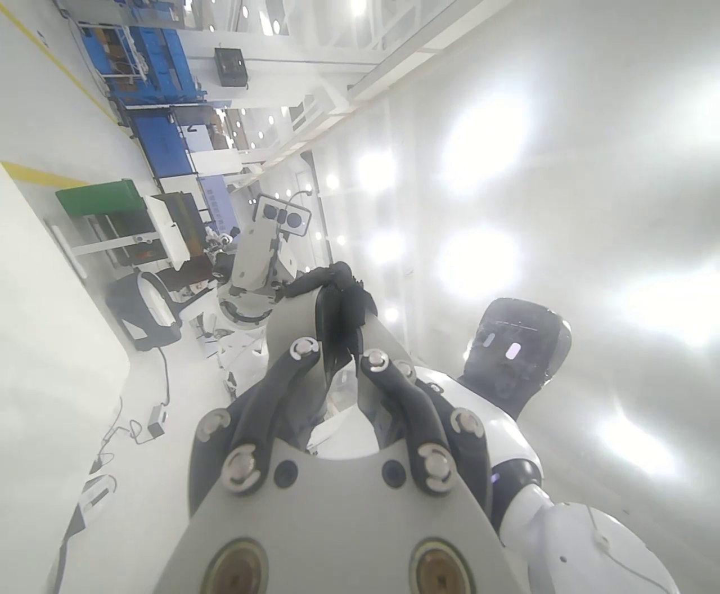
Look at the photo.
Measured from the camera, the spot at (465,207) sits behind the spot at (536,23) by 2.02 m.
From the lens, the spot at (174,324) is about 2.44 m away.
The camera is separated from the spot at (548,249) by 5.08 m.
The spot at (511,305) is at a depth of 0.56 m.
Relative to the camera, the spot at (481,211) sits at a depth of 5.99 m.
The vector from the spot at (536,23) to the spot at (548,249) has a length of 3.89 m.
